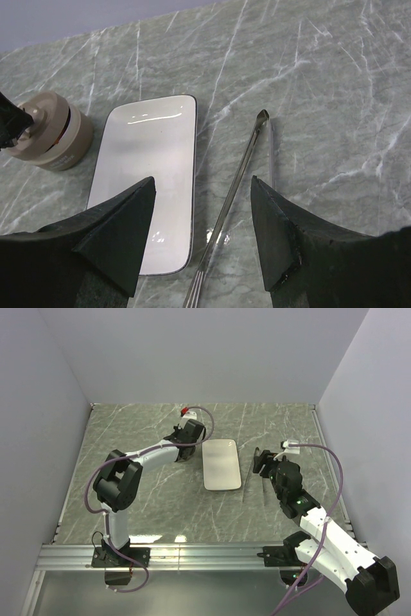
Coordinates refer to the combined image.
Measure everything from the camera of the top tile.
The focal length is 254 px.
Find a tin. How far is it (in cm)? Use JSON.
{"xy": [64, 146], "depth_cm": 39.1}
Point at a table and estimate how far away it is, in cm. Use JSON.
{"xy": [321, 96], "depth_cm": 35.8}
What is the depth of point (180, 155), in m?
0.360
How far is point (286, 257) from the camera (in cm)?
7.7
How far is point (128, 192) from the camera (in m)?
0.116
